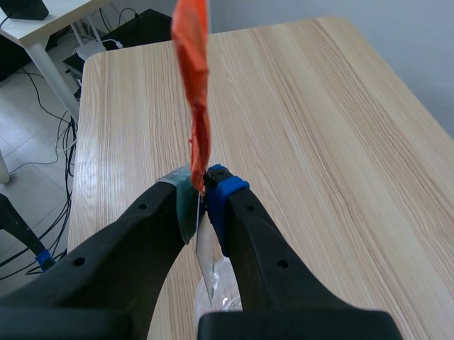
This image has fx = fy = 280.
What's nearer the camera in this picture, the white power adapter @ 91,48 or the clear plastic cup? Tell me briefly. The nearer one is the clear plastic cup.
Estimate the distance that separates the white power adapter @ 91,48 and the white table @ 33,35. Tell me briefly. 41.3 cm
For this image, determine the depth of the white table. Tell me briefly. About 81.7 cm.
